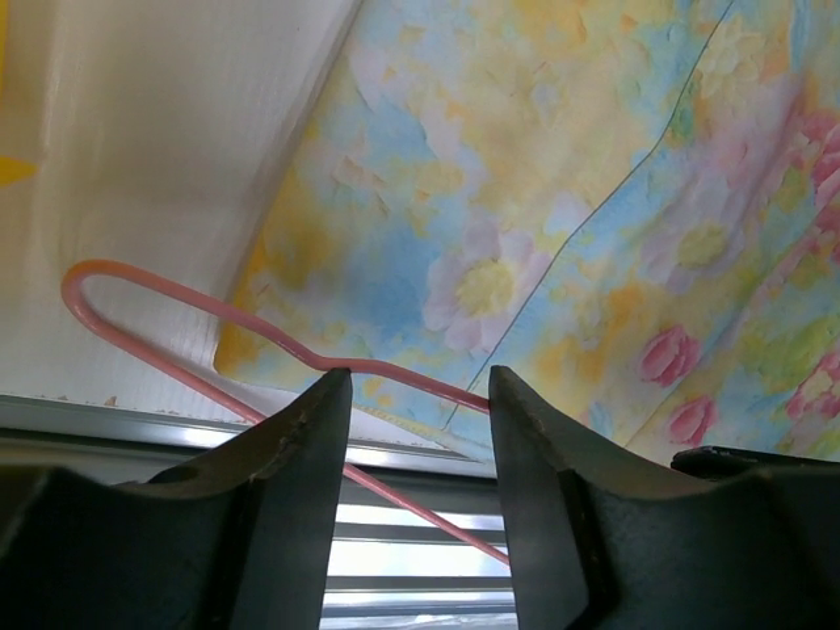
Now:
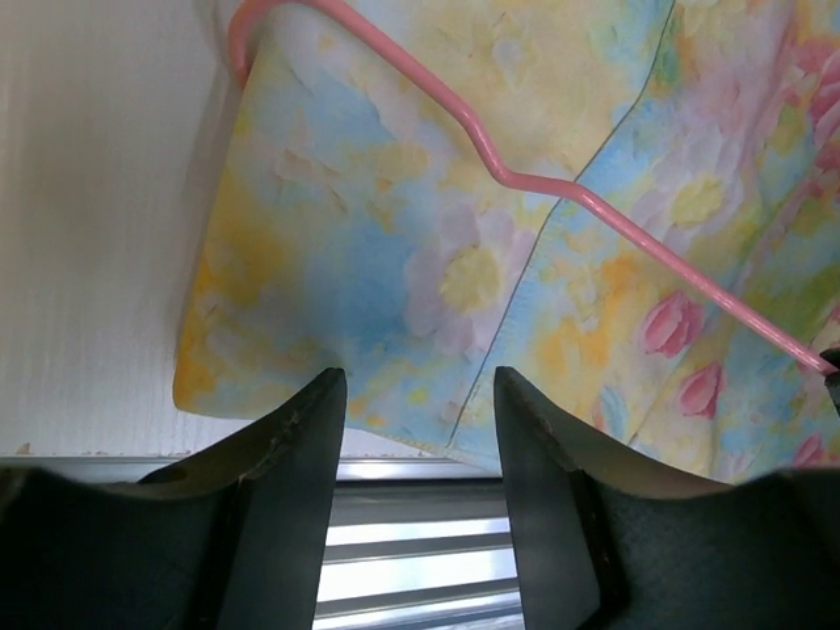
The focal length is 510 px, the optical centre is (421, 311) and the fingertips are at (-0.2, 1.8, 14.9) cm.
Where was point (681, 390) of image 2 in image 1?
[671, 418]
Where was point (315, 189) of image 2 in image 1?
[364, 193]
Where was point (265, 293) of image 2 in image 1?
[310, 279]
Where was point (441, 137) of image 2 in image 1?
[477, 162]
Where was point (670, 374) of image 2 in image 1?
[661, 402]
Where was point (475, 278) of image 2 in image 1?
[490, 287]
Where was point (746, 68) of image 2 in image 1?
[755, 131]
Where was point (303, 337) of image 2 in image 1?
[336, 321]
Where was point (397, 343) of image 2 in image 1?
[413, 335]
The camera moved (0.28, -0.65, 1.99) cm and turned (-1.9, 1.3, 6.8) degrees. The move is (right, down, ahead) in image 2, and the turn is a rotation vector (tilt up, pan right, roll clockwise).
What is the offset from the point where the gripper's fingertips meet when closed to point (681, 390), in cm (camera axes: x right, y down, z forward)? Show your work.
In image 1: (671, 418)
Lens distortion: small
Corrected for the turn = (671, 418) rotated by (1.9, -1.3, -6.8) degrees = (665, 370)
Disparity in y = 370 − 390 = -20 px
Pixels from centre = 370 − 311 = 59 px
Depth = (focal length × move down − pixels from centre × move ahead) ÷ disparity = (510 × (-0.65) − 59 × 1.99) ÷ (-20) = (-331.5 − 117.41) ÷ (-20) = -448.91 ÷ (-20) = 22.4 cm
Right of the camera ≈ 11.6 cm
Down from the camera ≈ 3.5 cm
Offset = (right, down, depth) − fingertips = (11.6, 3.5, 22.4) − (-0.2, 1.8, 14.9) = (11.8, 1.7, 7.5) cm
If I closed now, would that point be between the fingertips? no
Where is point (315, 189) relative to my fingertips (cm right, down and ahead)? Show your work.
In image 1: (364, 193)
Lens distortion: small
Corrected for the turn = (364, 193) rotated by (1.9, -1.3, -6.8) degrees = (337, 183)
Disparity in x = 337 − 315 = 22 px
Pixels from centre = 337 − 421 = -84 px
Depth = (focal length × move right − pixels from centre × move ahead) ÷ disparity = (510 × 0.28 − (-84) × 1.99) ÷ 22 = (142.8 − (-167.16)) ÷ 22 = 309.96 ÷ 22 = 14.1 cm
Right of the camera = (x − centre x) × depth ÷ focal length = (315 − 421) × 14.1 ÷ 510 = -2.9 cm
Down from the camera = (y − centre y) × depth ÷ focal length = (189 − 311) × 14.1 ÷ 510 = -3.4 cm
Offset = (right, down, depth) − fingertips = (-2.9, -3.4, 14.1) − (-0.2, 1.8, 14.9) = (-2.7, -5.2, -0.8) cm
If I closed now, would that point be between the fingertips? no
